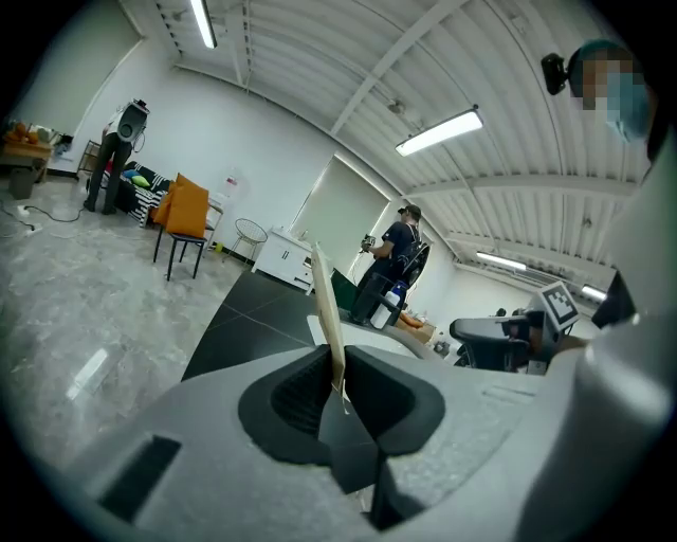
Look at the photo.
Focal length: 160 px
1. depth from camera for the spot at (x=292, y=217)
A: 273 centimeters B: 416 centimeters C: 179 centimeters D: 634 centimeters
A: 273 centimeters
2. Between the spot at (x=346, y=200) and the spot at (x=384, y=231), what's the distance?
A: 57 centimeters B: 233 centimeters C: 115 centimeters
C: 115 centimeters
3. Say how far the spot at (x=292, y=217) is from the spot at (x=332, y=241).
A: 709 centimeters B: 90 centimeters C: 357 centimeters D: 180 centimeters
B: 90 centimeters
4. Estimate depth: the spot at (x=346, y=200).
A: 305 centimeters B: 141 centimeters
A: 305 centimeters
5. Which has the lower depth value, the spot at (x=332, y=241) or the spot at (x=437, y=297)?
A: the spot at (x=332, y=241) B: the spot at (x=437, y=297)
A: the spot at (x=332, y=241)
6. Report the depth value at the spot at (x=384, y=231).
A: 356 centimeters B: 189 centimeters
A: 356 centimeters
